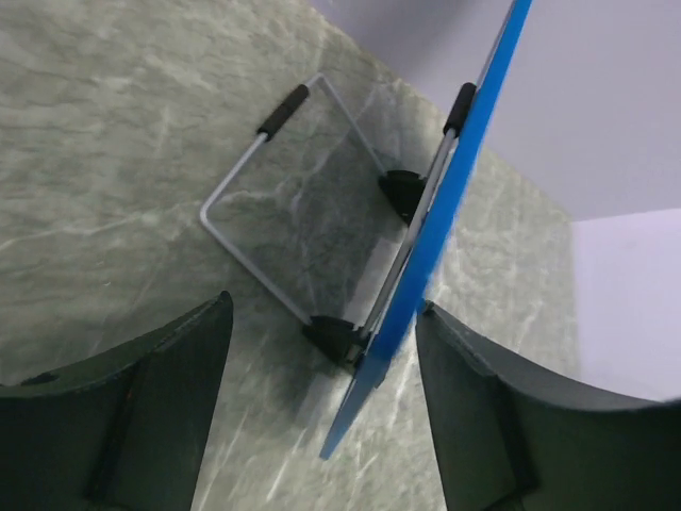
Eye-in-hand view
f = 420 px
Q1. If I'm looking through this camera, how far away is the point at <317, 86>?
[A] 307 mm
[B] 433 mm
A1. A

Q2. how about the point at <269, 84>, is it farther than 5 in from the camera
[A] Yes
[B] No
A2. A

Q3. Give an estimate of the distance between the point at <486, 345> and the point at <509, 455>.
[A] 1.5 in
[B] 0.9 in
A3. A

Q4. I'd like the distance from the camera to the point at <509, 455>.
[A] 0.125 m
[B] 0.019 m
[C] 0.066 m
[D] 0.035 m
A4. C

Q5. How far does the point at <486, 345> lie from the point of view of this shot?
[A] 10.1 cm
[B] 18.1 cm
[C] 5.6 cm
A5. A

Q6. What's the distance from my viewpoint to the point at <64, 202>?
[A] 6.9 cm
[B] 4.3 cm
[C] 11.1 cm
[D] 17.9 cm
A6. D

